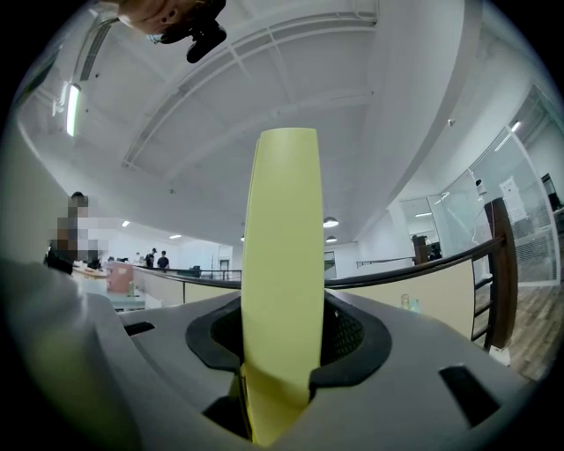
- Which object lies further away from the lens, the surface at 180,167 or the folder @ 283,263?
- the surface at 180,167
- Find which of the surface at 195,158 and the surface at 265,256 lies farther from the camera.
- the surface at 195,158
- I'd like the distance from the camera to the surface at 274,253.
- about 0.07 metres
- How far does the camera sit from the surface at 214,232?
- about 5.17 metres
- Looking at this photo, what's the depth of the surface at 392,171?
- about 1.80 metres
- Range to the surface at 221,149?
- about 2.51 metres
- Could you tell me how far apart the surface at 214,232 and the folder @ 283,263 really are?
- about 5.96 metres
